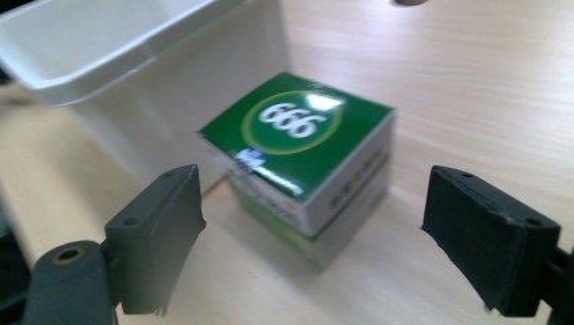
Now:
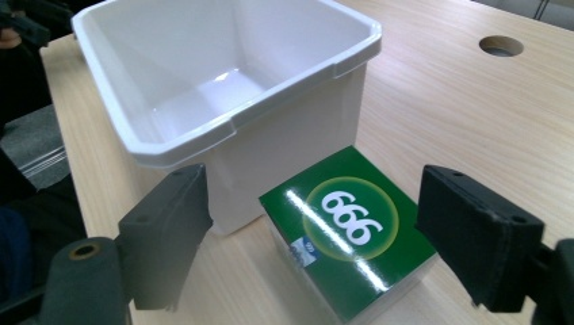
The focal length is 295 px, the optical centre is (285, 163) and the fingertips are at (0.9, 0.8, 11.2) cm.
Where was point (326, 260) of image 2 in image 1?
[274, 158]
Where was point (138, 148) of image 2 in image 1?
[45, 83]
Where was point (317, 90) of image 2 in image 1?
[234, 20]
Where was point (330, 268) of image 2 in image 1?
[279, 161]
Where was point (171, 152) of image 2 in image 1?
[82, 79]
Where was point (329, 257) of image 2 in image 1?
[276, 155]
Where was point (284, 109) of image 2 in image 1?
[205, 39]
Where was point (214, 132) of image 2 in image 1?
[129, 55]
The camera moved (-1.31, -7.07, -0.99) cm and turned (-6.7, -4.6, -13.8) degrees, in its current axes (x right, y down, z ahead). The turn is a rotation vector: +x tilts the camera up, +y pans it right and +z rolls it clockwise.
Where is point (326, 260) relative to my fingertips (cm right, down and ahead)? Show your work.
Same point in image 1: (274, 158)
Lens distortion: small
Corrected for the turn = (274, 158) rotated by (6.7, 4.6, 13.8) degrees = (303, 124)
Shift in y = 124 - 260 = -136 px
Pixels from centre = 124 - 163 = -39 px
Depth = (focal length * move down - pixels from centre * move ahead) / shift = (295 * (-7.07) - (-39) * (-0.99)) / (-136) = (-2085.65 - 38.61) / (-136) = -2124.26 / (-136) = 15.6 cm
Right of the camera = (x - centre x) * depth / focal length = (326 - 285) * 15.6 / 295 = 2.2 cm
Down from the camera = (y - centre y) * depth / focal length = (260 - 163) * 15.6 / 295 = 5.1 cm
From the fingertips = (right, down, depth) - fingertips = (2.2, 5.1, 15.6) - (0.9, 0.8, 11.2) = (1.3, 4.3, 4.4) cm
Would the fingertips close on that exact spot? no
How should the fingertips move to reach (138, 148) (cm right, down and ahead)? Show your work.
Same point in image 1: (45, 83)
Lens distortion: small
Corrected for the turn = (45, 83) rotated by (6.7, 4.6, 13.8) degrees = (101, -2)
Shift in y = -2 - 148 = -150 px
Pixels from centre = -2 - 163 = -165 px
Depth = (focal length * move down - pixels from centre * move ahead) / shift = (295 * (-7.07) - (-165) * (-0.99)) / (-150) = (-2085.65 - 163.35) / (-150) = -2249 / (-150) = 15.0 cm
Right of the camera = (x - centre x) * depth / focal length = (138 - 285) * 15.0 / 295 = -7.5 cm
Down from the camera = (y - centre y) * depth / focal length = (148 - 163) * 15.0 / 295 = -0.8 cm
From the fingertips = (right, down, depth) - fingertips = (-7.5, -0.8, 15.0) - (0.9, 0.8, 11.2) = (-8.4, -1.6, 3.8) cm
Would the fingertips close on that exact spot? no
